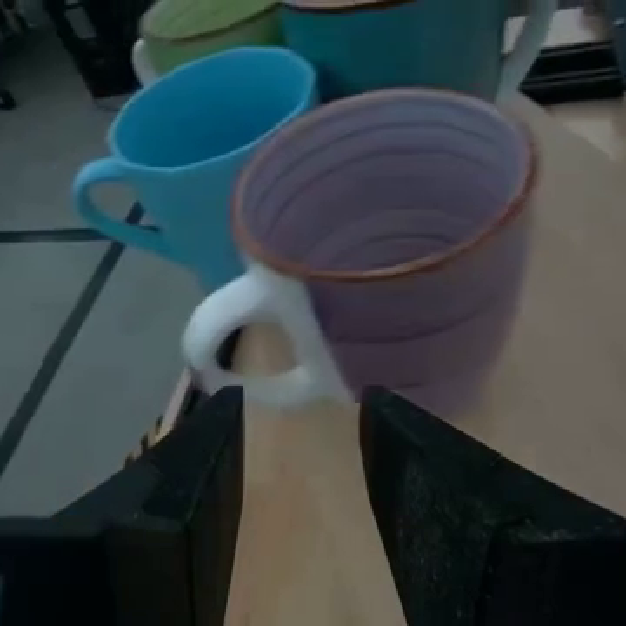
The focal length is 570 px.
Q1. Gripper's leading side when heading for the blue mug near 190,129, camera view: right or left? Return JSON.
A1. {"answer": "left"}

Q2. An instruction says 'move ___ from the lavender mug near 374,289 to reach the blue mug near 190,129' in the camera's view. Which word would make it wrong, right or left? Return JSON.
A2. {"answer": "right"}

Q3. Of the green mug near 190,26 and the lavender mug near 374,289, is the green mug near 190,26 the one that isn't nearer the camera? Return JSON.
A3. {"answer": "yes"}

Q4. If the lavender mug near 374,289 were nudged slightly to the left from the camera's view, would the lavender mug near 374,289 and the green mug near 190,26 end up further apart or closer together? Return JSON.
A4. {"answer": "closer together"}

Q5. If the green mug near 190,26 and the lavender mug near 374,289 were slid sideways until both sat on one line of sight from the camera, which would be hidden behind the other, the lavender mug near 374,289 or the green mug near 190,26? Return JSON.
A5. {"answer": "the green mug"}

